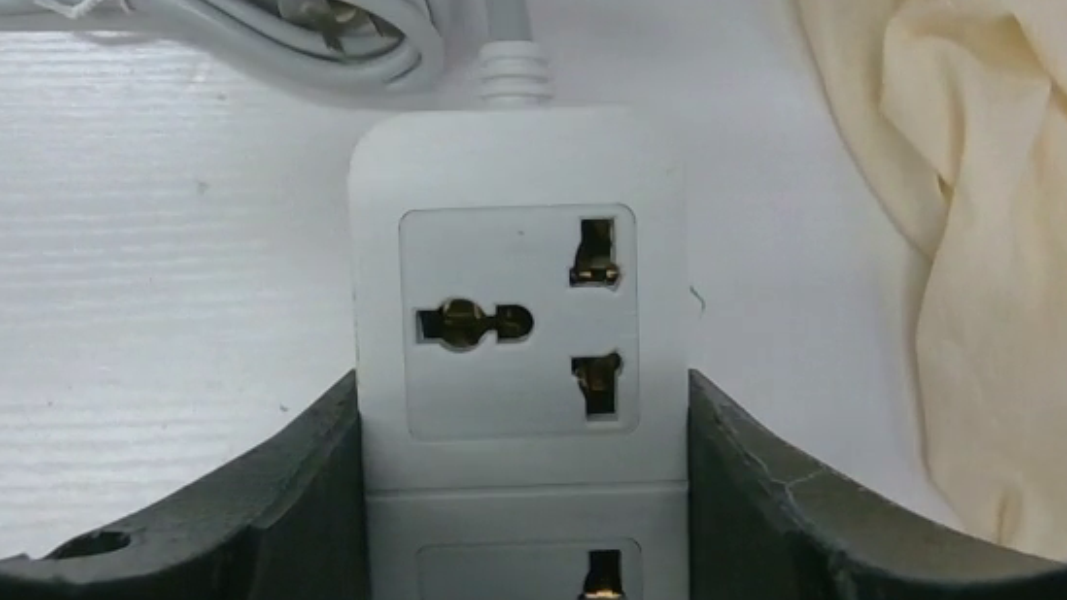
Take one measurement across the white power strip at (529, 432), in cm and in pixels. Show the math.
Physical span ≈ 4.7 cm
Endpoints: (364, 439), (684, 426)
Span in pixels = sqrt((684 - 364)^2 + (439 - 426)^2) = 320 px
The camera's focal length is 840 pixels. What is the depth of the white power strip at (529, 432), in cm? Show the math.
Distance from the camera = focal length * physical span / span in pixels = 840 * 4.7 / 320 = 12.3 cm
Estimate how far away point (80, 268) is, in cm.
24.1
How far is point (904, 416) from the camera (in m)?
0.298
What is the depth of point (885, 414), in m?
0.296
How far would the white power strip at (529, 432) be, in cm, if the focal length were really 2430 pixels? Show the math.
Distance from the camera = focal length * physical span / span in pixels = 2430 * 4.7 / 320 = 35.7 cm
